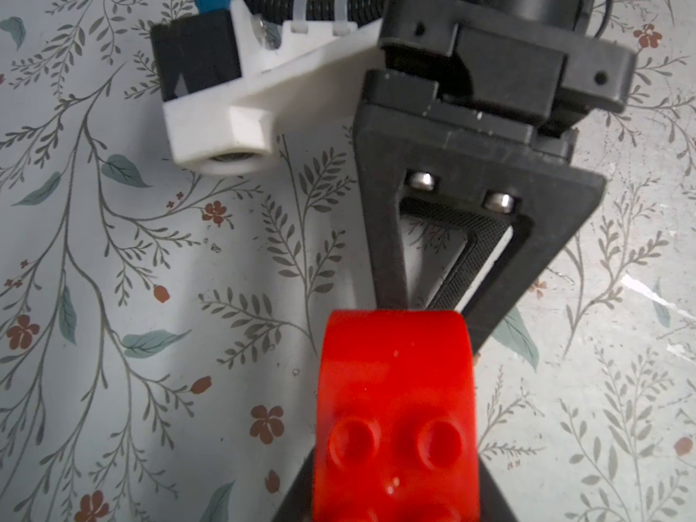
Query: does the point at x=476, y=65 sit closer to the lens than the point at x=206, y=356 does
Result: yes
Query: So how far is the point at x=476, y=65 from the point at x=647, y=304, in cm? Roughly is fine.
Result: 16
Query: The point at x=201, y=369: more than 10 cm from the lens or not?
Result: yes
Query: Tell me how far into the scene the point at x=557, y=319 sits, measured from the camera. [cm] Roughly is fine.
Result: 17
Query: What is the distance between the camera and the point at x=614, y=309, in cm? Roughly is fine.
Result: 17
